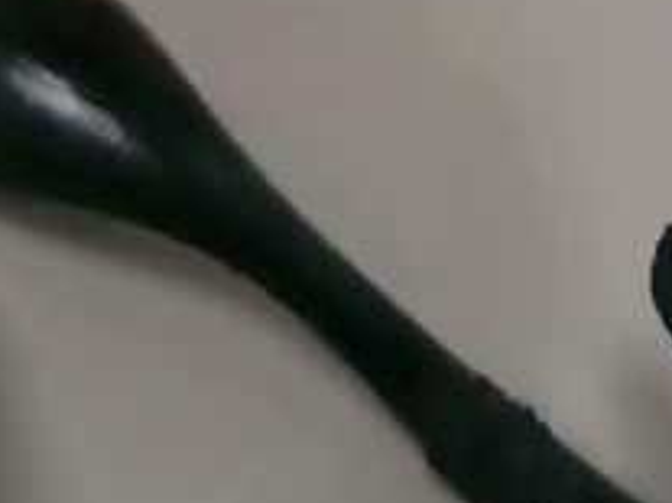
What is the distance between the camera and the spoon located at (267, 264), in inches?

6.6 inches.

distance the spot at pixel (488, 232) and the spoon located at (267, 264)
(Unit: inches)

2.3 inches.

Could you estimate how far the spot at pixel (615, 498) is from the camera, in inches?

7.1 inches.

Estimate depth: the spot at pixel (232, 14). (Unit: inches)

8.1 inches.

